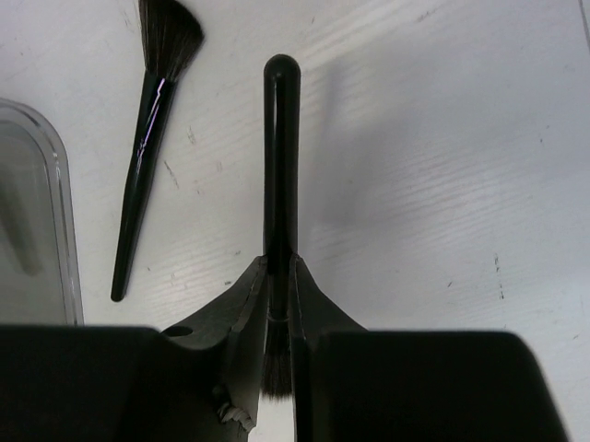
Input: Where in the image do you see a slim black brush, and how far from the camera (in centimeters)? Write 'unknown' for anything that's not in the picture.
Output: <281, 157>, 12.6 centimetres
Input: Now find how far the surface at <369, 28> is from the surface at <336, 226>. (Unit: centimeters)
Output: Roughly 8.9 centimetres.
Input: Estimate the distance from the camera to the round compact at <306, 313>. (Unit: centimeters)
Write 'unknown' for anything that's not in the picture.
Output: unknown
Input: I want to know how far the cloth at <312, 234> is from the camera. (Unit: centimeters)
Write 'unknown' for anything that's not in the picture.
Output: unknown
